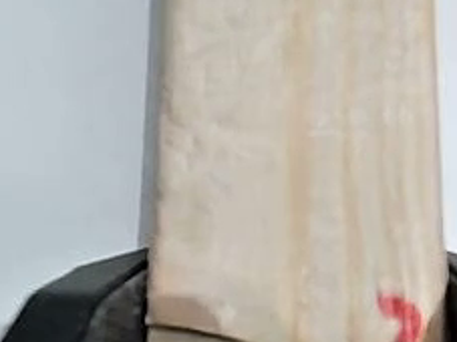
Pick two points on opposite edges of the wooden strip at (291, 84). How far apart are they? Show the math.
Physical size ~ 4.0 cm
Opposite edges: (164, 84), (433, 84)
Apparent size = 433 - 164 = 269 px
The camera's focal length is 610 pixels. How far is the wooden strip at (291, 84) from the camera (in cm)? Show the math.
Depth = focal length * physical size / apparent size = 610 * 4.0 / 269 = 9.1 cm
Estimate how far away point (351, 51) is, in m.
0.090
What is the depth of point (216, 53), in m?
0.090
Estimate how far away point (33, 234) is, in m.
0.106
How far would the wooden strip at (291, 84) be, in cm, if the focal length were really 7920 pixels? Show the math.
Depth = focal length * physical size / apparent size = 7920 * 4.0 / 269 = 117.8 cm
